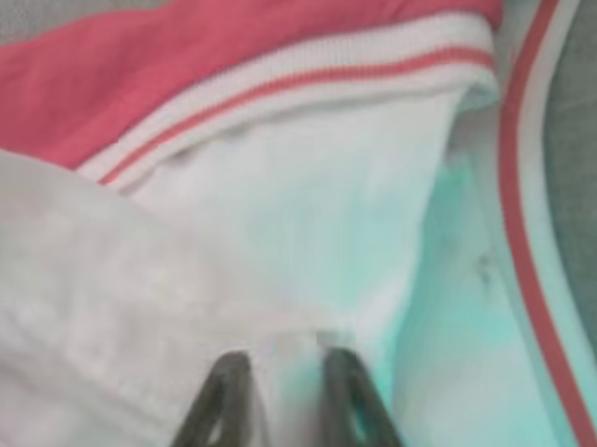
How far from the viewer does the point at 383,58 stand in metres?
0.120

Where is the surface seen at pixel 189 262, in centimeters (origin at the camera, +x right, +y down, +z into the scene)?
(-2.1, 0.7, 11.6)

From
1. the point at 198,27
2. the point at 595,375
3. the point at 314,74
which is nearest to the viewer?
the point at 595,375

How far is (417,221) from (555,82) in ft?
0.169

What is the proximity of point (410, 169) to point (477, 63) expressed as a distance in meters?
0.023

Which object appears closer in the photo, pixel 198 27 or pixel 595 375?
pixel 595 375

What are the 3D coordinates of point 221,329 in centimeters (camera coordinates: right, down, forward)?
(-1.4, 1.9, 10.7)

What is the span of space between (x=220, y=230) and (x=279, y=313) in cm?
2.3

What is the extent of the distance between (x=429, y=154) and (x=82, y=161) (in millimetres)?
83

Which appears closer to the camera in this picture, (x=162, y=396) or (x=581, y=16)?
(x=162, y=396)

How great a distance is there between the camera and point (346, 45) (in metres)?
0.124

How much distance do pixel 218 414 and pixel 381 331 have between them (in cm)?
3.1

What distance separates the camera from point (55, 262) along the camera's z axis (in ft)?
0.392

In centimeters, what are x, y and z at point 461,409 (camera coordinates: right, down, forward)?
(2.8, 3.2, 10.1)

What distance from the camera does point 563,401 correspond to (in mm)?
101

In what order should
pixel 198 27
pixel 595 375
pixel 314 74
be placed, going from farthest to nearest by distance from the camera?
pixel 198 27, pixel 314 74, pixel 595 375

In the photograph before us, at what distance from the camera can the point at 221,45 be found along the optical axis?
0.450ft

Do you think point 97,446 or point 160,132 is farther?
point 160,132

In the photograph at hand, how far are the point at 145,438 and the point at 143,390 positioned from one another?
0.035 feet

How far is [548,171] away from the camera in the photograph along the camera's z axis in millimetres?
124

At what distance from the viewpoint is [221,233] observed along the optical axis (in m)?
0.119

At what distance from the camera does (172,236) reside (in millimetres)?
119

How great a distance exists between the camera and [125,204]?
12.6 cm
